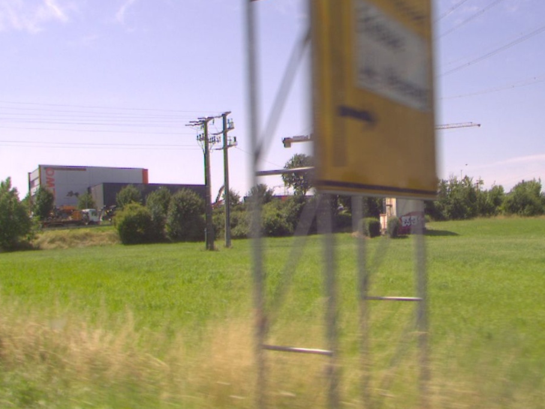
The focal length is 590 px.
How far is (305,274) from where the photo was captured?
95.9ft

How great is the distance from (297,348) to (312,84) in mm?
10167

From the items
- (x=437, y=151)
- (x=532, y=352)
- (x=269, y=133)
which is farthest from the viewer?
(x=532, y=352)

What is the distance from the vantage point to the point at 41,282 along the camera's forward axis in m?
30.9

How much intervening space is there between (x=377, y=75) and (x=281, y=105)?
72 cm

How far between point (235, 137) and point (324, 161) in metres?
75.3

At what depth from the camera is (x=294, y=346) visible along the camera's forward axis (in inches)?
489

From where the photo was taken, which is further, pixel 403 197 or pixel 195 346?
pixel 195 346

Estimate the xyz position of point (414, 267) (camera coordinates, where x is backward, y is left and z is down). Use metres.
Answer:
(-32.36, -8.04, 3.40)

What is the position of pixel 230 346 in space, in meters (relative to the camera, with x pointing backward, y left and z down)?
(-13.02, 0.89, 3.00)

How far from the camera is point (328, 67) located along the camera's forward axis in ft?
10.5

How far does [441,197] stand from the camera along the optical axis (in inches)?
172

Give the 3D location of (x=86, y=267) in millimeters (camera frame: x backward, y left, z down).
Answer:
(-39876, 11798, 3944)

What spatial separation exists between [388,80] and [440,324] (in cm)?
1145

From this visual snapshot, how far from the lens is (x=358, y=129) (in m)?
3.56

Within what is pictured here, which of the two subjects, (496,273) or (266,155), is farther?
(496,273)

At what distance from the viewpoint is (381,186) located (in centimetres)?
364

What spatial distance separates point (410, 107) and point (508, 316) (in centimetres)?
1348

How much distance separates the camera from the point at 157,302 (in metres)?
20.5

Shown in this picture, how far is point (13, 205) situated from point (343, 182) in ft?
289

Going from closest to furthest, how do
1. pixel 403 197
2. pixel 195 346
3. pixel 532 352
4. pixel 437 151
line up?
pixel 403 197
pixel 437 151
pixel 532 352
pixel 195 346

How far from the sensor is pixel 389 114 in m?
3.82

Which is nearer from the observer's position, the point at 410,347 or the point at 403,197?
the point at 403,197
